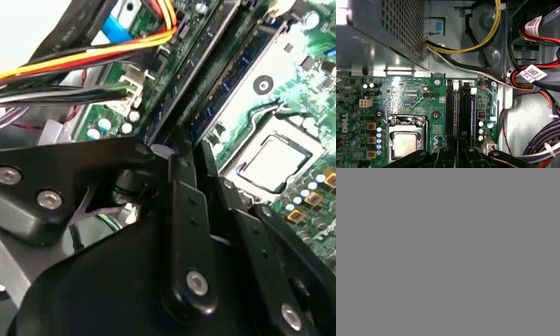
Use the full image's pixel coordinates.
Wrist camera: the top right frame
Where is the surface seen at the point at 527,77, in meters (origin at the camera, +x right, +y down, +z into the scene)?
(0.069, -0.007, 0.117)

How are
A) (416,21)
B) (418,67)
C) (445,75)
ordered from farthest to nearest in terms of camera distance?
1. (445,75)
2. (418,67)
3. (416,21)

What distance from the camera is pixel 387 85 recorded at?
18.3 cm

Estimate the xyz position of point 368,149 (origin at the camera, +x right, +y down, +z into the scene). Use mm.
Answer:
(-106, 85, 183)

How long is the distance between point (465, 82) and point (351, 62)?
118mm

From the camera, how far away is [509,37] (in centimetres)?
12.5

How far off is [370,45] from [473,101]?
129 mm

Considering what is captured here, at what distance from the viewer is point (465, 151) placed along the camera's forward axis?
105 mm

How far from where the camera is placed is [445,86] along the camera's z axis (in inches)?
7.16

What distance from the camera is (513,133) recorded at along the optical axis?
195mm

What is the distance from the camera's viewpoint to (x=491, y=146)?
0.519 feet

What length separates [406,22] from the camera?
93mm

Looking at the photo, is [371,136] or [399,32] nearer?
[399,32]

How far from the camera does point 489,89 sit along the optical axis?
0.593 feet

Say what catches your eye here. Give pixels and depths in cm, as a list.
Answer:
- processor socket (406,140): 17.7 cm
- motherboard (406,94): 18.3 cm

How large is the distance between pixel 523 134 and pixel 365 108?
0.222 m

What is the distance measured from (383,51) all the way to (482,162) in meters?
0.086

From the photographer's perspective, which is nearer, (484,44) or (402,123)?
(484,44)
